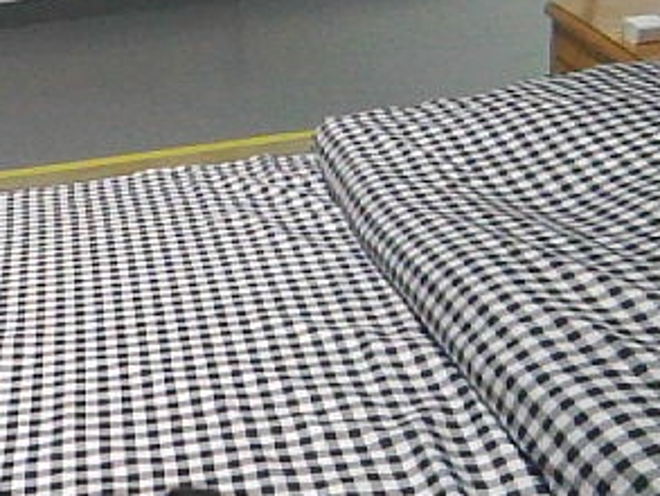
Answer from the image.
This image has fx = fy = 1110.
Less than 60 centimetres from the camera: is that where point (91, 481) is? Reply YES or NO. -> NO
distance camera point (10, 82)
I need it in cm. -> About 385.1 centimetres.
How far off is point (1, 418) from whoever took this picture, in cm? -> 96.3 centimetres.
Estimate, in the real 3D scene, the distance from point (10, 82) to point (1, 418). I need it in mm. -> Close to 3094 millimetres.
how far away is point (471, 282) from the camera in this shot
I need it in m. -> Roughly 1.026 metres.
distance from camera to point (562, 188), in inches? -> I'd estimate 47.8 inches.
